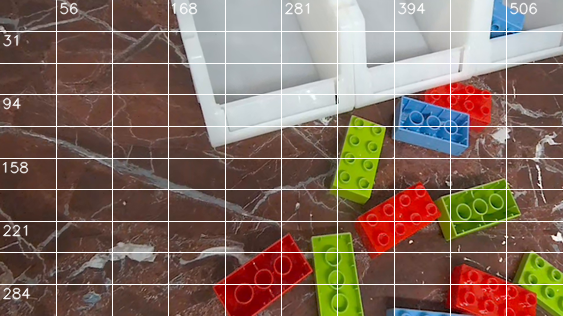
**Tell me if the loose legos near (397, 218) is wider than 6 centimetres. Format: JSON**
{"estimate": false}

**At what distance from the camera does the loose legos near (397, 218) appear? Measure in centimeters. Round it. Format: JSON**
{"estimate_cm": 32}

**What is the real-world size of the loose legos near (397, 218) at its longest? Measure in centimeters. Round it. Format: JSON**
{"estimate_cm": 6}

